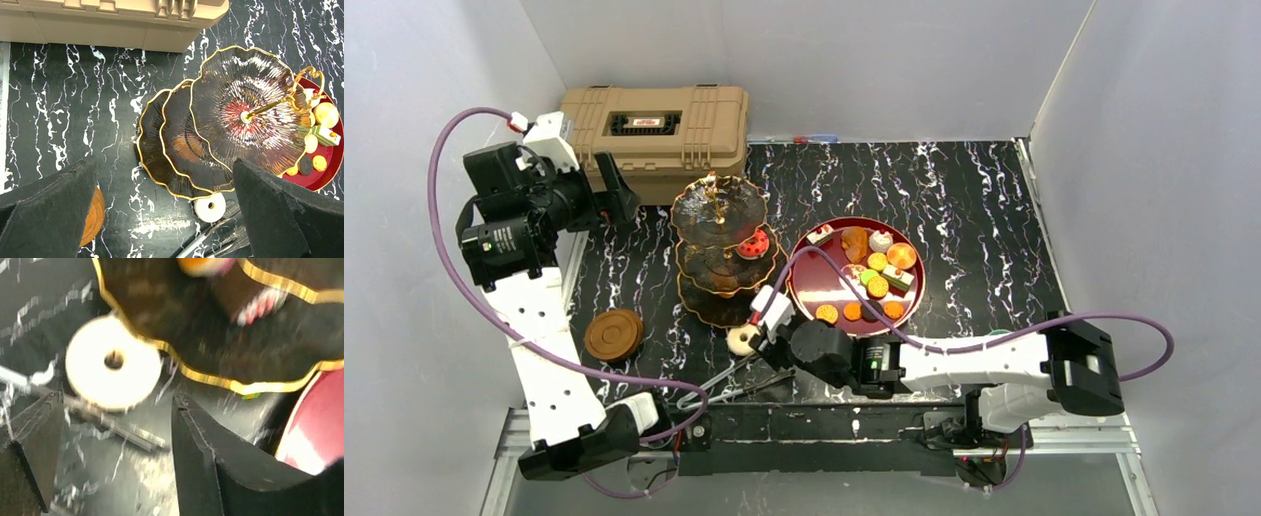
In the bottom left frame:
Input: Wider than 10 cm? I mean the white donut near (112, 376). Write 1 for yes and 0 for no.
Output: 0
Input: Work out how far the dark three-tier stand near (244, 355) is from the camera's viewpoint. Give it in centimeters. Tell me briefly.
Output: About 33.4 cm.
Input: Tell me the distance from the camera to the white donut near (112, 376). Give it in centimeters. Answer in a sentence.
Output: The depth is 29.5 cm.
